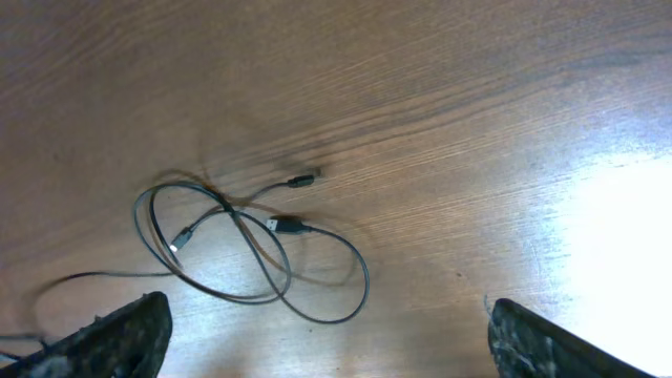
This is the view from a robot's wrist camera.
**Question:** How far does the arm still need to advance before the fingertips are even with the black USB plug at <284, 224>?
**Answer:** Approx. 0.226 m

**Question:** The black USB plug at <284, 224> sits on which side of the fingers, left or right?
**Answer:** Left

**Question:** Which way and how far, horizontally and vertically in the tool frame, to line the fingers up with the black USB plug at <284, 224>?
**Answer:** Left by 0.051 m, then down by 0.105 m

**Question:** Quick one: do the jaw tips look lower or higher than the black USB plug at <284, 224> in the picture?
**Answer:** Lower

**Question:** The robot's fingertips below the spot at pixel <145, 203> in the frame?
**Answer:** Yes

